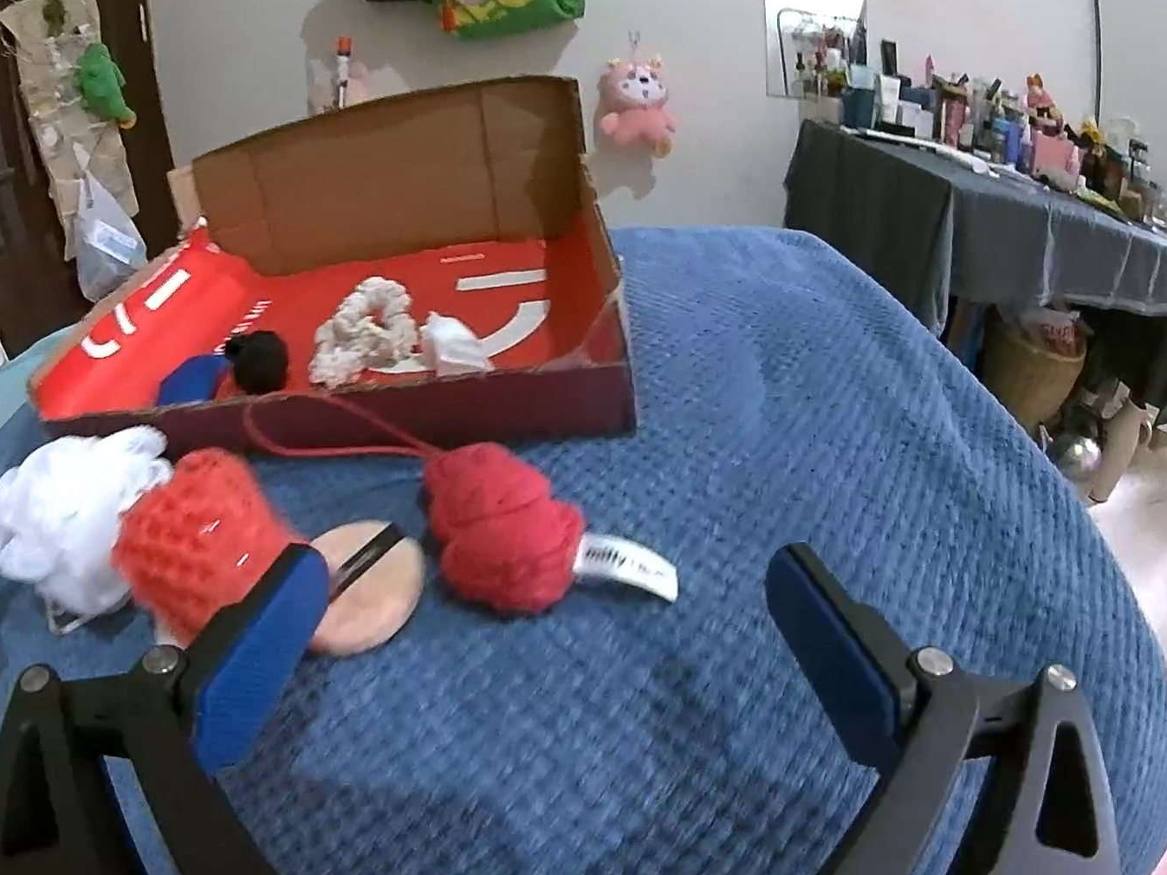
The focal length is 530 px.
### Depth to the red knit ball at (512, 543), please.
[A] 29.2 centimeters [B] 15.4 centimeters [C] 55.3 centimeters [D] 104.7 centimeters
[B] 15.4 centimeters

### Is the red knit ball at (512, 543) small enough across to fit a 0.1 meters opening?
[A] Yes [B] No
[A] Yes

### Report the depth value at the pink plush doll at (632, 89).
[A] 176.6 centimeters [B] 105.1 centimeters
[B] 105.1 centimeters

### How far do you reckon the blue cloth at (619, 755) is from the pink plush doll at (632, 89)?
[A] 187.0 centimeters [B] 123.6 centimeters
[B] 123.6 centimeters

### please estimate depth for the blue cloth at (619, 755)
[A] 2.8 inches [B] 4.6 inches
[B] 4.6 inches

